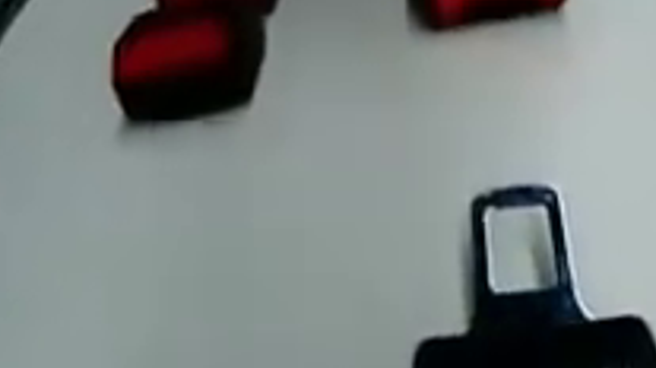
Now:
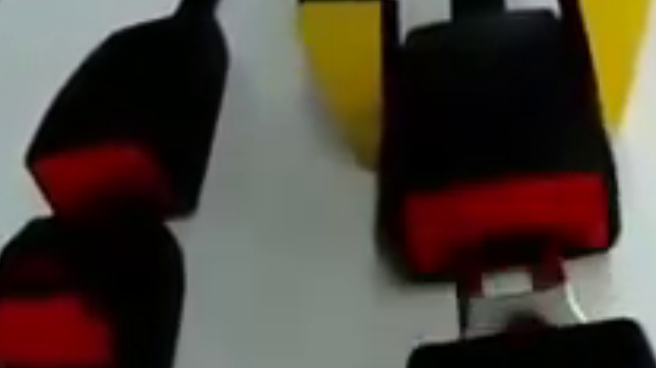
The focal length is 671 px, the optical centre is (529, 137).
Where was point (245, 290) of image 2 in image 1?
[312, 46]
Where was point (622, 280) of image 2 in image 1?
[571, 22]
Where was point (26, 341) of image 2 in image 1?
[155, 57]
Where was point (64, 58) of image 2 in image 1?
out of view
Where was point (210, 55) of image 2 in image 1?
out of view
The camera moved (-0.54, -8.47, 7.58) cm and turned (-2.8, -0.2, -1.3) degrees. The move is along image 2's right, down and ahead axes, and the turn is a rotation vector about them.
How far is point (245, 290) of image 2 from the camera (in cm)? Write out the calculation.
In image 1: (312, 46)
Lens distortion: too large to triangulate
Depth by eye ≈ 15.6 cm
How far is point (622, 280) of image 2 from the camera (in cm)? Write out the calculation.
In image 1: (571, 22)
Lens distortion: small
With the camera's turn undone = (571, 22) rotated by (2.8, 0.2, 1.3) degrees = (577, -11)
Parallax in y = -11 − 280 = -291 px
Pixels from centre = -11 − 137 = -148 px
Depth = (focal length × move down − pixels from centre × move ahead) / parallax = (671 × (-8.47) − (-148) × 7.58) / (-291) = (-5683.37 − (-1121.84)) / (-291) = -4561.53 / (-291) = 15.7 cm
